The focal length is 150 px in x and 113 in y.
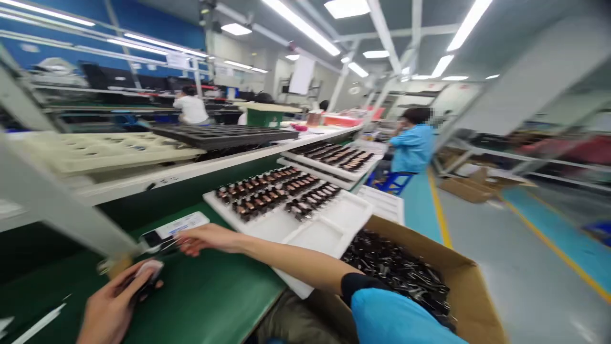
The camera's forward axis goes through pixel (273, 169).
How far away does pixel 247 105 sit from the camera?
2.518ft

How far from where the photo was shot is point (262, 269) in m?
0.387

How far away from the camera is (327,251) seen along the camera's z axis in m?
0.388

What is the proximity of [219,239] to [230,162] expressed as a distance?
28.1 centimetres

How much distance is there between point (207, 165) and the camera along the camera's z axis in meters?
0.425

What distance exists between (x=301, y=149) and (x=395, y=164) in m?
1.496

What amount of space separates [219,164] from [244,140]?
0.398ft

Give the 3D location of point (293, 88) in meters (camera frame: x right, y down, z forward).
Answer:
(0.157, -0.834, 1.156)

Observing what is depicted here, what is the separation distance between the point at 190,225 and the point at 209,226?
0.423 ft

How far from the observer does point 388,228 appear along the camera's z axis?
2.083 ft

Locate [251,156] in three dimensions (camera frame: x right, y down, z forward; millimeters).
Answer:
(-78, -63, 530)

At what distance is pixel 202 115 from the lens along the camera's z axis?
8.145 ft

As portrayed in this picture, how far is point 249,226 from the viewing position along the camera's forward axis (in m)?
0.426

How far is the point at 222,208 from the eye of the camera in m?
0.485

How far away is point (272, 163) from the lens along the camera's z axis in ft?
4.139

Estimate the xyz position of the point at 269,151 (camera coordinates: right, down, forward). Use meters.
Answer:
(-0.014, -0.094, 0.577)
